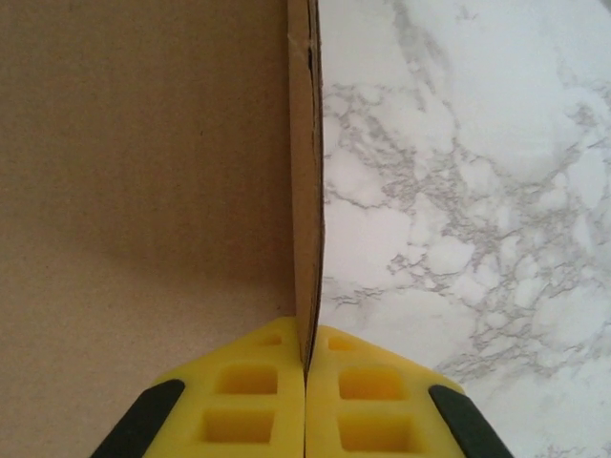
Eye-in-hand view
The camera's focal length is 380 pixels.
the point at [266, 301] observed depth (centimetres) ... 16
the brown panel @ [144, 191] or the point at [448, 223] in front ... brown panel @ [144, 191]
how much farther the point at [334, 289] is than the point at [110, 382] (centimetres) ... 4
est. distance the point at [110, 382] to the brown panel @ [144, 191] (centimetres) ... 8
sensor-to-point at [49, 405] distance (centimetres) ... 13
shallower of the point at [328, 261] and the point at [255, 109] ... point at [255, 109]
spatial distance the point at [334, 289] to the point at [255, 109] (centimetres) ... 9
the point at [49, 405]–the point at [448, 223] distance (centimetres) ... 20
